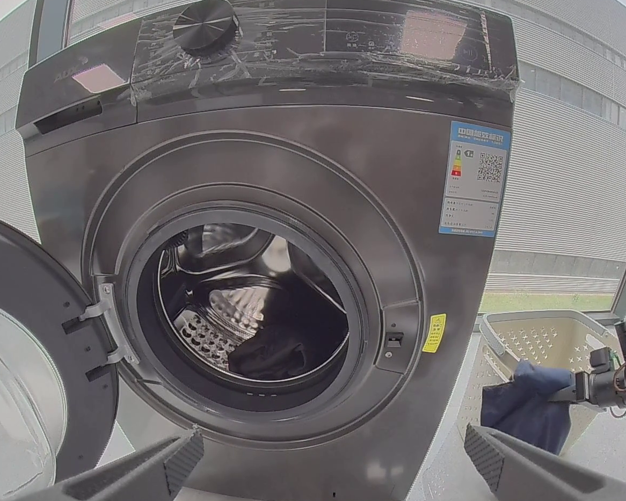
> Work out how far the surface at (164,358) is from the camera's viewpoint. Use inches. Return JSON.
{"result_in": 14.4}
> Which has more distance from the camera: the surface at (550,237) or the surface at (509,389)? Return JSON.
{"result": "surface at (550,237)"}
> Let me know the depth of the surface at (226,407). Use inches. Return JSON.
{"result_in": 14.6}
> Q: distance between the surface at (226,407) and the surface at (550,237), in inches? Return JSON.
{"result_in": 55.8}
> Estimate the distance between the camera and the surface at (255,435). Use inches. Return JSON.
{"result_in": 15.3}
> Find the distance between the surface at (363,298) and the camera. Use inches. Return JSON.
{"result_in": 11.9}
